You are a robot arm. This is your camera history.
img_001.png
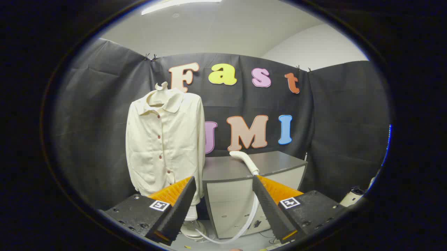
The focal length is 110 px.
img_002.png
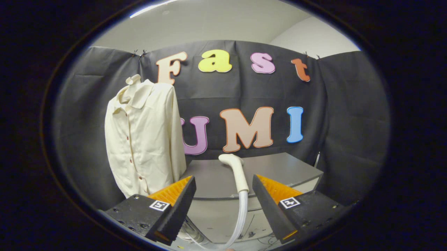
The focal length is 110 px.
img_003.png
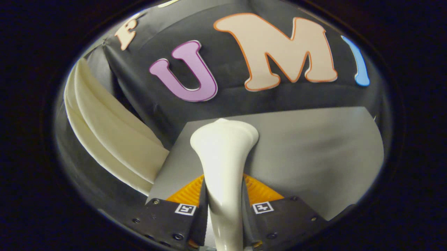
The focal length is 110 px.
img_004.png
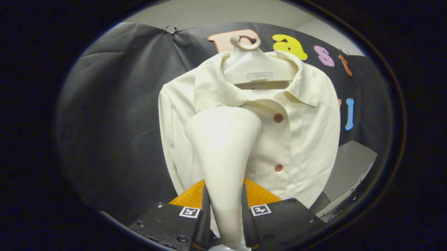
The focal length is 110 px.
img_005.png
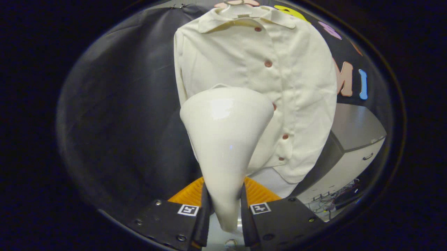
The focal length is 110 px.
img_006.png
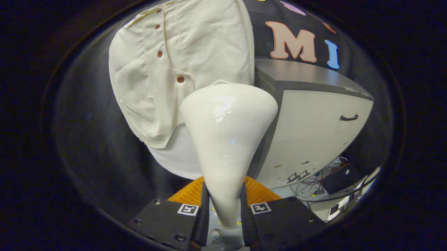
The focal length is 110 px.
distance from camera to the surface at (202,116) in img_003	22.3 inches
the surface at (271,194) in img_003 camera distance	3.3 inches
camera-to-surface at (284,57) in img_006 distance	14.8 inches
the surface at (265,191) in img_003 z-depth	3.7 inches
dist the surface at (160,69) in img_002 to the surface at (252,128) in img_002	33.3 inches
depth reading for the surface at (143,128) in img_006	10.1 inches
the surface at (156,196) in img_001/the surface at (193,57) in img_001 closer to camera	The surface at (156,196) in img_001
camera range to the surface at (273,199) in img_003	3.0 inches
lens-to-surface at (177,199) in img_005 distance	3.0 inches
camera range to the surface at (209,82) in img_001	32.8 inches
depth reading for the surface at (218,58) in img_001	32.4 inches
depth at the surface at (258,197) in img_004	3.3 inches
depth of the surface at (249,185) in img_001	16.5 inches
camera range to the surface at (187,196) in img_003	3.3 inches
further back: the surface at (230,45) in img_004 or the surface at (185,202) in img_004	The surface at (230,45) in img_004
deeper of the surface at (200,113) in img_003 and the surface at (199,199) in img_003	The surface at (200,113) in img_003
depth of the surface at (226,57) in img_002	25.0 inches
